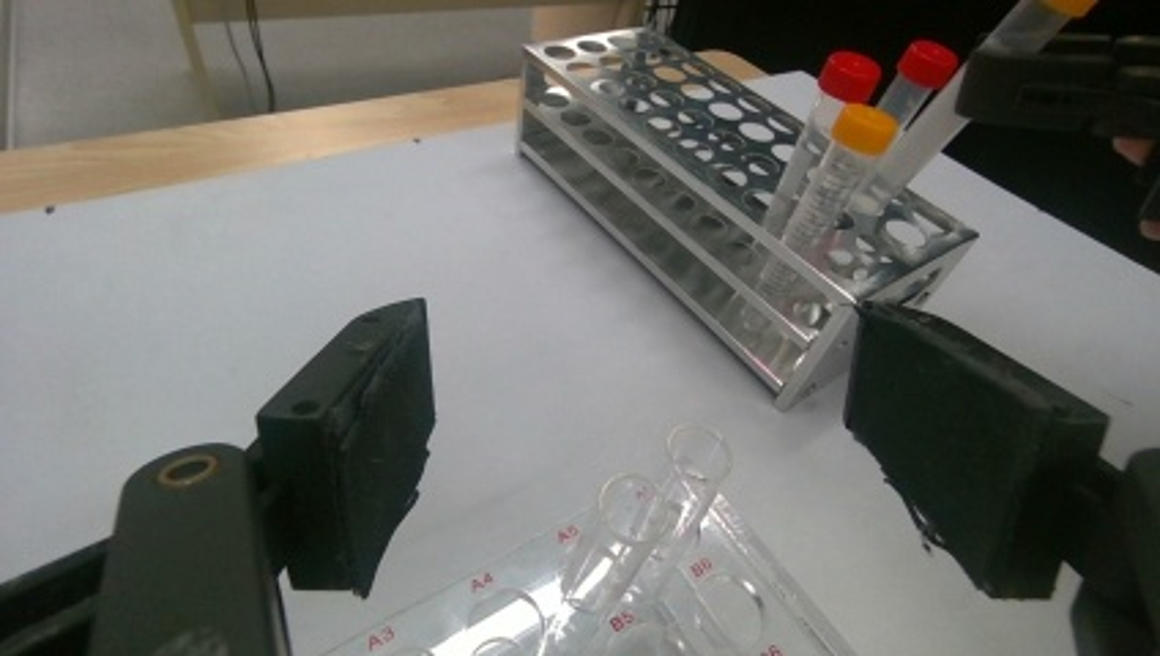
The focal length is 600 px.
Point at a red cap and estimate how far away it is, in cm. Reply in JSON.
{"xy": [852, 75], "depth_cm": 22.5}
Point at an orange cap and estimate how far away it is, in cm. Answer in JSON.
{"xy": [863, 127], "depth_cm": 21.2}
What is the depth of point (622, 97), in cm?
31.9
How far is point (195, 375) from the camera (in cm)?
24.8
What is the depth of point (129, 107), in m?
1.623
